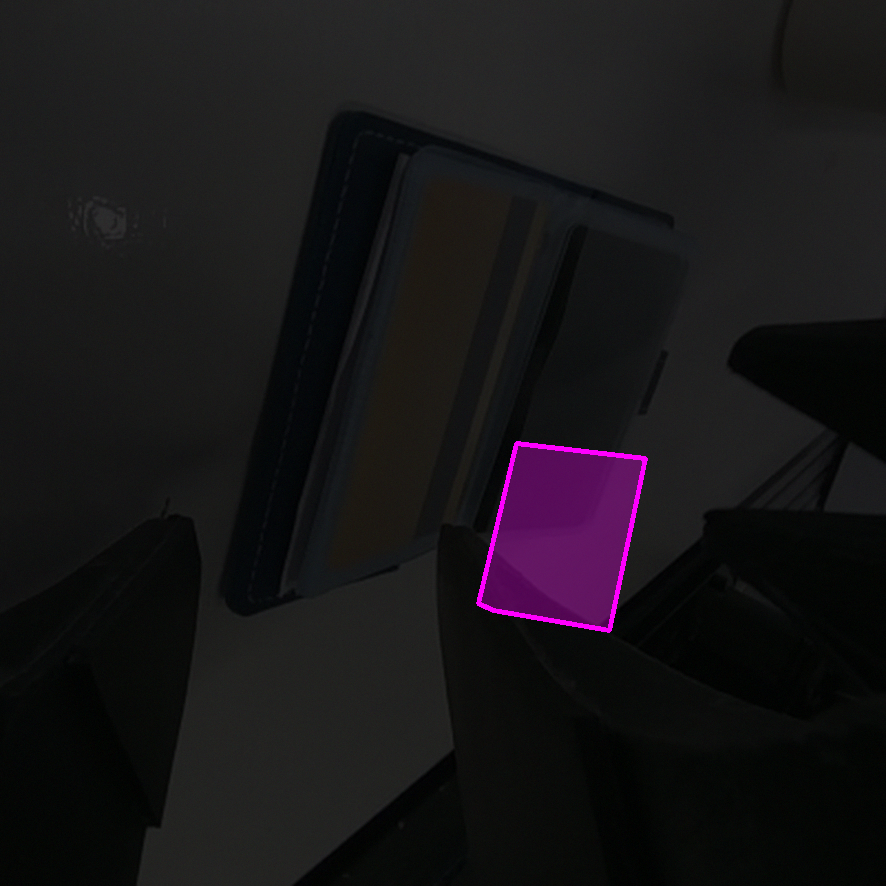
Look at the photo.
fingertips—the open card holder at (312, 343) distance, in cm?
3.9
